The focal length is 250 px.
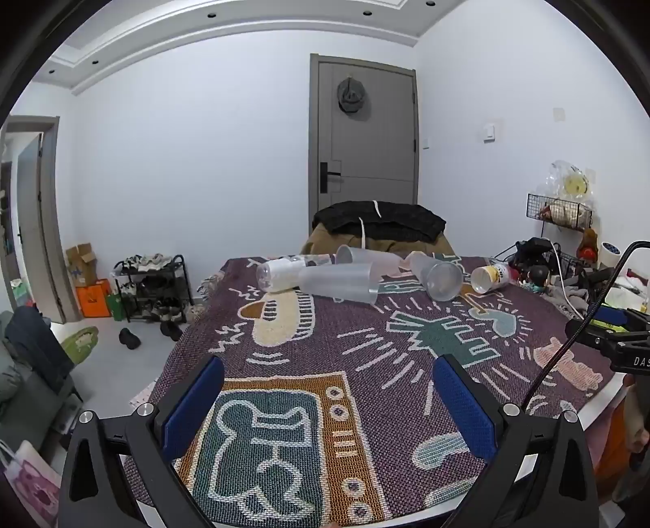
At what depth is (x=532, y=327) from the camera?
1.213 feet

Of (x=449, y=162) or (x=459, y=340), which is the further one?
(x=449, y=162)

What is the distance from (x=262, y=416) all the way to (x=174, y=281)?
181.6cm

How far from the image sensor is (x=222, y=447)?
0.189 metres

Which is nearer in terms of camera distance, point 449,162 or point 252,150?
point 449,162

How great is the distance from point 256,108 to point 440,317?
73.24 inches

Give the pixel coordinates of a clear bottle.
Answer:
(284, 270)

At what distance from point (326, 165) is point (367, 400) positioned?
177.2 cm

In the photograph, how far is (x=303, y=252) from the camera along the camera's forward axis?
91.0 centimetres

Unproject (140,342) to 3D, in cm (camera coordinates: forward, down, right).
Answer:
(143.1, 44.5, -138.4)

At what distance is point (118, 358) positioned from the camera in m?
1.252

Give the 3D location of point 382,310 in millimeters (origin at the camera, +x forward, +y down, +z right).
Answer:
(464, 52, 105)

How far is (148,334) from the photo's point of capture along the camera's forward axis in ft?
5.116

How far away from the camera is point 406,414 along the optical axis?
23.7 cm

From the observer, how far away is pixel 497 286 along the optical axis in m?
0.516

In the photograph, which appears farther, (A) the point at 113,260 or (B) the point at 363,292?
(A) the point at 113,260

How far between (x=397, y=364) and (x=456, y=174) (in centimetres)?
150.9

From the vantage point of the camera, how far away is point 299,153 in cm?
166.6
